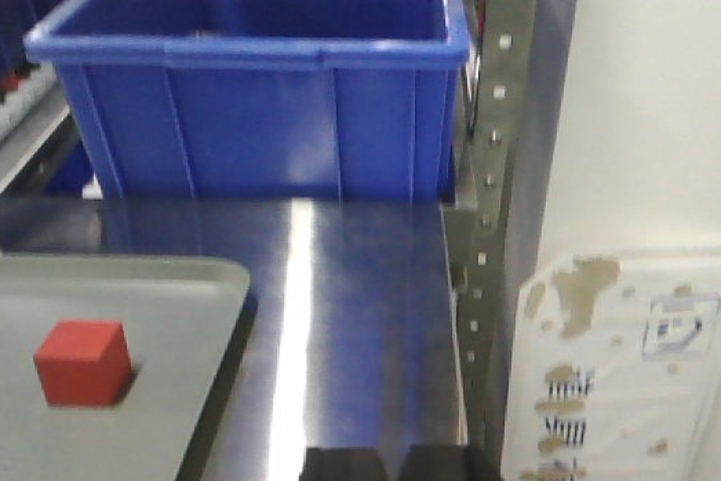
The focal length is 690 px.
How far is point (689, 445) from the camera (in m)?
1.046
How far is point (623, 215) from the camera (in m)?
0.850
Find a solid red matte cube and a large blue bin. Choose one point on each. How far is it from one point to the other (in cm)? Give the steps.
Solid red matte cube: pixel (82, 361), depth ≈ 35.3 cm
Large blue bin: pixel (201, 97), depth ≈ 56.7 cm
Difference in the image plane ≈ 20.2 cm
Depth difference = 56.7 - 35.3 = 21.4 cm
Distance = √(difference in the image plane² + depth difference²) = √(20.2² + 21.4²) = 29.4 cm
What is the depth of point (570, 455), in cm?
104.2
